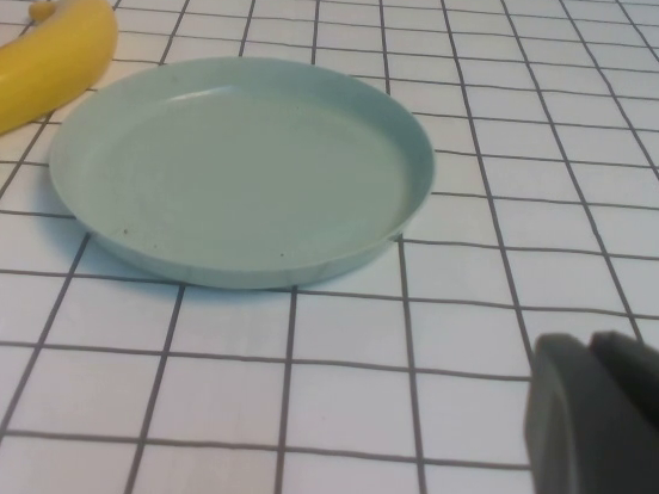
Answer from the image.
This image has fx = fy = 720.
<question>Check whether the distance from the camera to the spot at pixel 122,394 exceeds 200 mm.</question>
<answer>yes</answer>
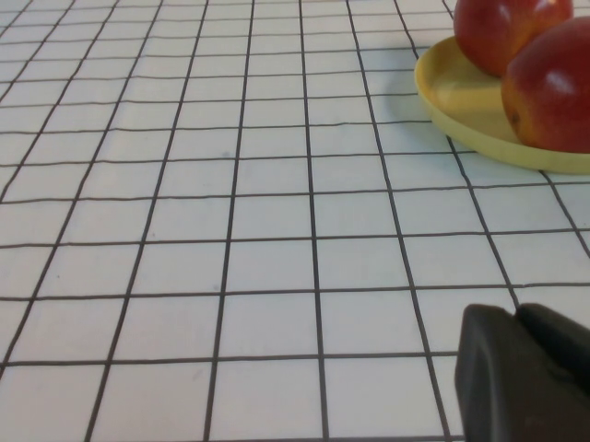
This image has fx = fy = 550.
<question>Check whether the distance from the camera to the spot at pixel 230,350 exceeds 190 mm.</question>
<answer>yes</answer>
